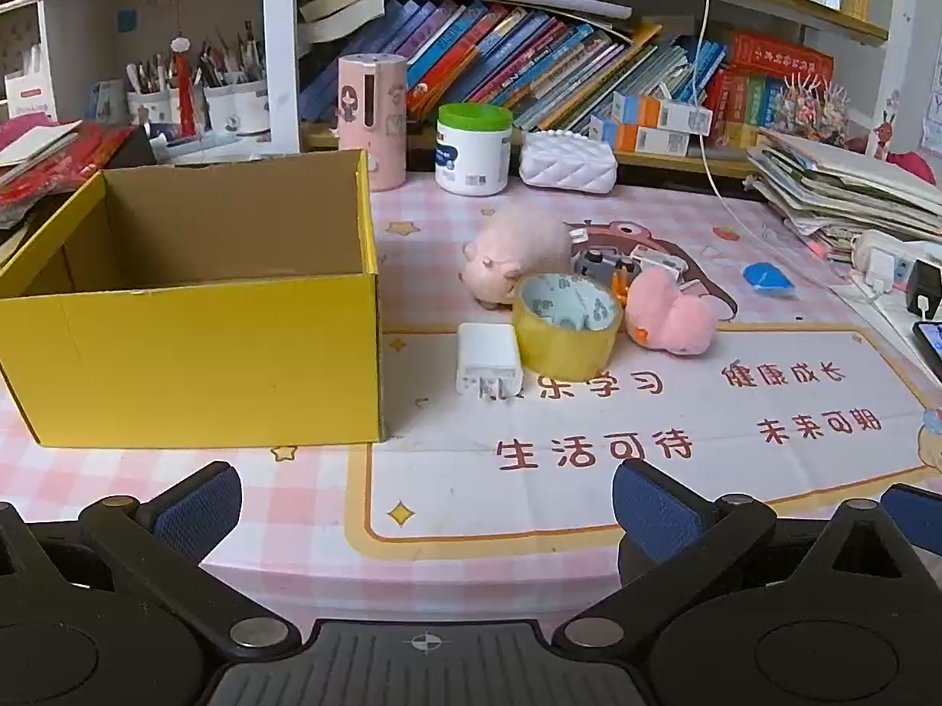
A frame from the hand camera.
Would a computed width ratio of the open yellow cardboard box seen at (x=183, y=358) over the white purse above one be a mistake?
no

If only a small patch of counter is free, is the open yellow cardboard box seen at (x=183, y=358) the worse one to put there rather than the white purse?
yes

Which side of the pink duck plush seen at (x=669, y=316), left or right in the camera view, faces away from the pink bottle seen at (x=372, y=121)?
right

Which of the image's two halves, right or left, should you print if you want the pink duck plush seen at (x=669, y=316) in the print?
right

